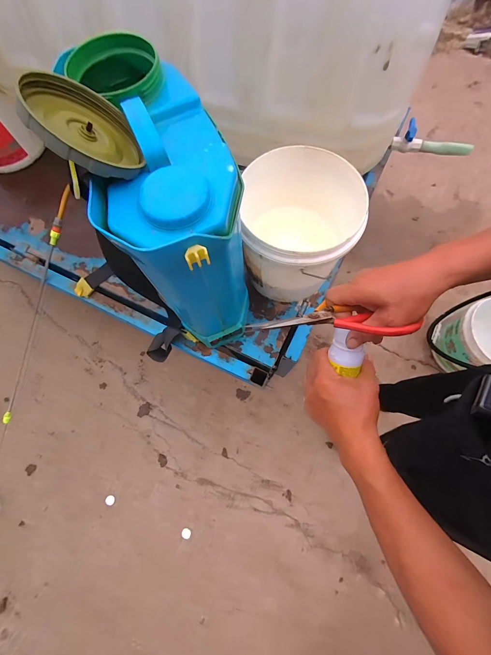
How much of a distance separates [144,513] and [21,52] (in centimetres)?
143.7

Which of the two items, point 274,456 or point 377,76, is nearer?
point 377,76

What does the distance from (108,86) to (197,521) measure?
133.7 centimetres

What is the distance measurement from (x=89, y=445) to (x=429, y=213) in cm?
200.4

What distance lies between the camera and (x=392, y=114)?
0.575 m

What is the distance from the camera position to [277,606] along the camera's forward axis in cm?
103.4

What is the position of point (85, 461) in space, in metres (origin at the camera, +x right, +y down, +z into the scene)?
(-0.675, 0.563, 1.204)

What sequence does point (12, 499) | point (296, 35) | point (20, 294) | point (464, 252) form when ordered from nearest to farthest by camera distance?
1. point (464, 252)
2. point (296, 35)
3. point (12, 499)
4. point (20, 294)

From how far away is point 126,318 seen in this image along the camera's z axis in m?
0.789

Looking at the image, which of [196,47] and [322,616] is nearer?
[196,47]

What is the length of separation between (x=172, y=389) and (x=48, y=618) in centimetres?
90.6

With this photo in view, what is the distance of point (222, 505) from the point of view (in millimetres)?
1135

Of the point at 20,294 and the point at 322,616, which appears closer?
the point at 322,616

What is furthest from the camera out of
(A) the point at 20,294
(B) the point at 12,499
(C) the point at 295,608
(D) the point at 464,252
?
(A) the point at 20,294

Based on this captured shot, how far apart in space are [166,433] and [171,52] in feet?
3.960

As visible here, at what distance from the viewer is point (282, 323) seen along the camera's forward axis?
1.055 feet

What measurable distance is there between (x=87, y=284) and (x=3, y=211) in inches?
17.09

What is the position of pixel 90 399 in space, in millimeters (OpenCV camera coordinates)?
(-697, 323, 1285)

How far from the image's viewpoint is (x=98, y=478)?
1.185 meters

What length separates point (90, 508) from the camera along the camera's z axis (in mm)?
1152

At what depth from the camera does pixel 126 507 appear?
1.142 metres

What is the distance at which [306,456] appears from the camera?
1183mm

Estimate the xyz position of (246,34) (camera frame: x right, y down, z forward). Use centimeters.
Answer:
(0.1, -52.9, 51.6)
